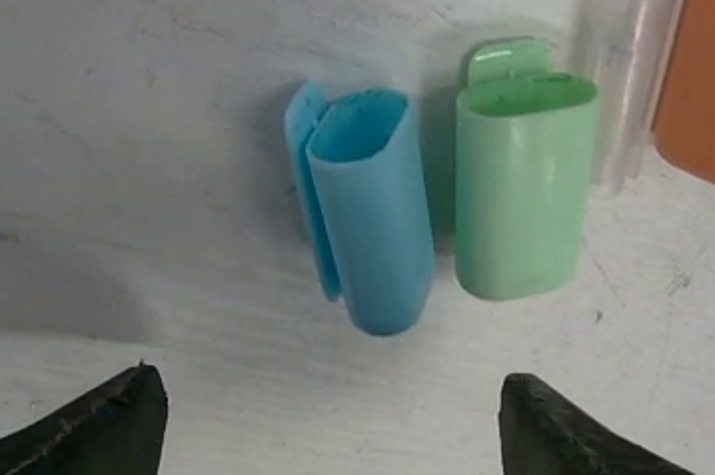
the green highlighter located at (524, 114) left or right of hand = Right
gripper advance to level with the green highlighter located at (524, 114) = 0.02 metres
